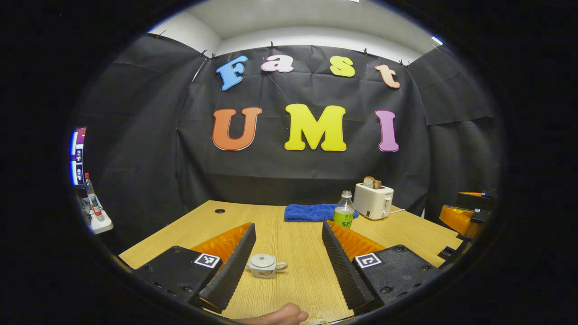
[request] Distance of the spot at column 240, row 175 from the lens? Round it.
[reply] 74cm
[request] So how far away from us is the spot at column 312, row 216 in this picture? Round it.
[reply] 56cm
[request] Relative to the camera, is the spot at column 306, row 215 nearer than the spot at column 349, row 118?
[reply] yes
